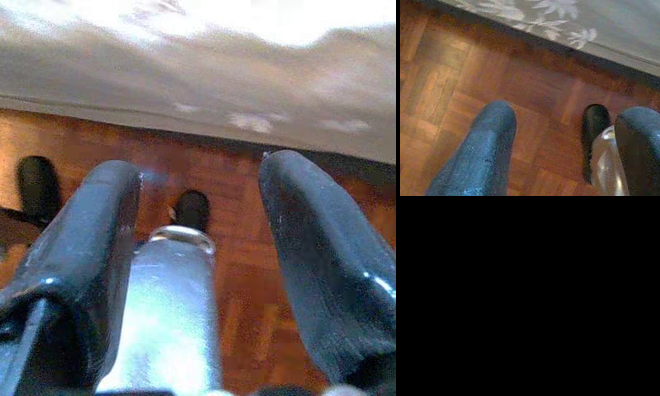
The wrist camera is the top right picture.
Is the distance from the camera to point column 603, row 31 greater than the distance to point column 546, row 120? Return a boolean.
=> false
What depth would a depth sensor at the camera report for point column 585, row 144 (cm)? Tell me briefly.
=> Its depth is about 62.7 centimetres.
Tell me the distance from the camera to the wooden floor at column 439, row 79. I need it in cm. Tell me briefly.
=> It's roughly 68.0 centimetres from the lens.
